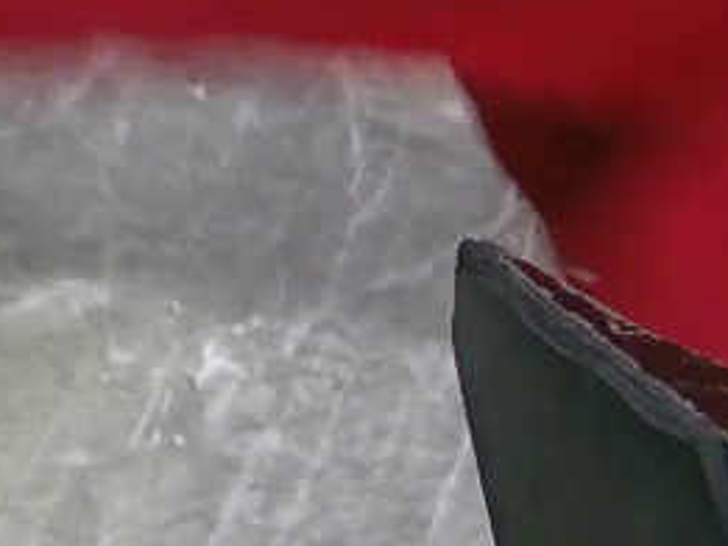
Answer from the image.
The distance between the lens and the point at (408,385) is 0.55 metres.
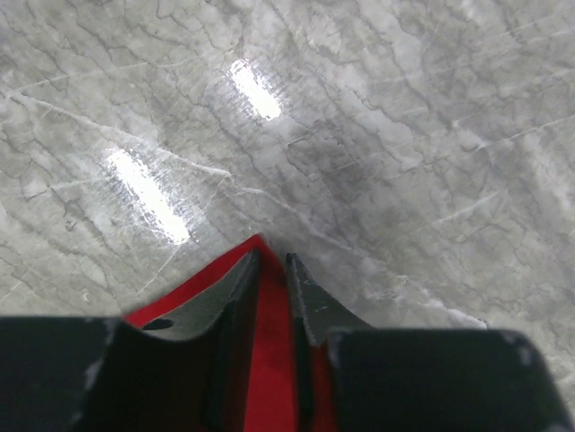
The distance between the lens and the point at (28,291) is 0.16 metres.
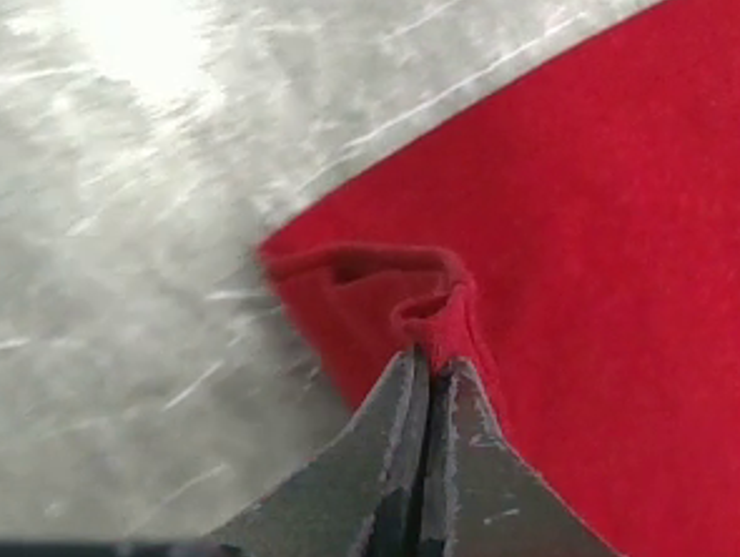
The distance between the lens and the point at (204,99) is 0.27 metres.
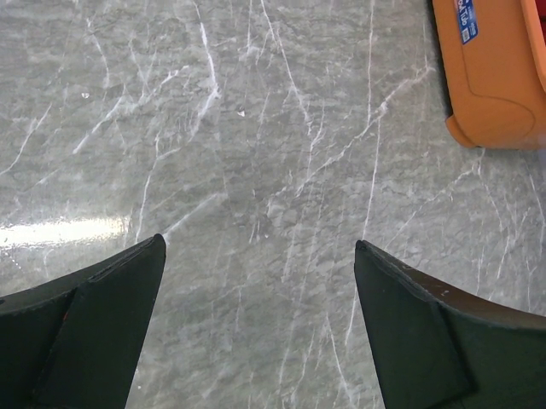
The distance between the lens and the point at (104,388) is 0.10 metres.
